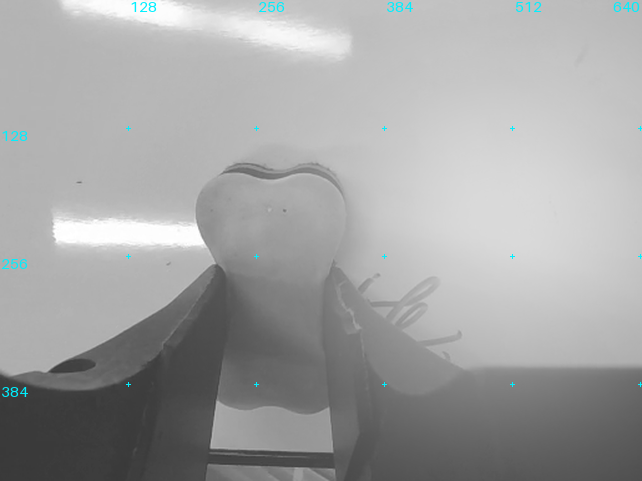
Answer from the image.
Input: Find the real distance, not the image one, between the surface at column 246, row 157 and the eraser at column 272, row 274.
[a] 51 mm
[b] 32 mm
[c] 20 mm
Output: [a]
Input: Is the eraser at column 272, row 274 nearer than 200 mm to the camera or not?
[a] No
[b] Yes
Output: [b]
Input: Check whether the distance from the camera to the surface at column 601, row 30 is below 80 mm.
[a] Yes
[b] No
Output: [b]
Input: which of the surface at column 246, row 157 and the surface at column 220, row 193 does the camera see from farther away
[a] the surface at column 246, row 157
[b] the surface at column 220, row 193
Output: [a]
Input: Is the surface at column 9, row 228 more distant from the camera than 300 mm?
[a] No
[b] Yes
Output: [a]
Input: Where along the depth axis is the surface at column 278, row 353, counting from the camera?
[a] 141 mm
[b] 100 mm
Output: [a]
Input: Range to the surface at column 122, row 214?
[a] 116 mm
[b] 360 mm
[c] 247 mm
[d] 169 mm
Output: [d]
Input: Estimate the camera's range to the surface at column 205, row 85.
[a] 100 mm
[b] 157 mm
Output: [b]
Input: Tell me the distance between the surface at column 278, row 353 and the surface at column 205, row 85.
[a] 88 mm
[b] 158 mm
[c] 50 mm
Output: [a]
